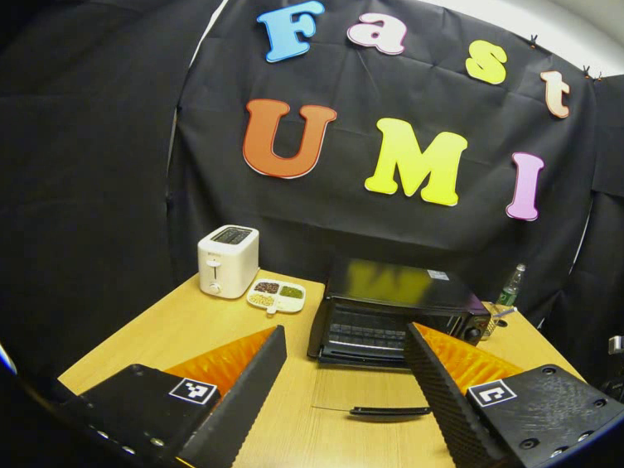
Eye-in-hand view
* **d(the divided snack dish at (278, 295), the oven at (397, 309)):** 35 centimetres
* **the oven at (397, 309) observed depth:** 39 centimetres
* **proximity winner the white toaster at (228, 260) vs the spot at (321, 207):** the white toaster at (228, 260)
* **depth of the divided snack dish at (278, 295):** 66 centimetres
* **viewer distance to the spot at (187, 231):** 89 centimetres
* **depth to the spot at (495, 106):** 68 centimetres
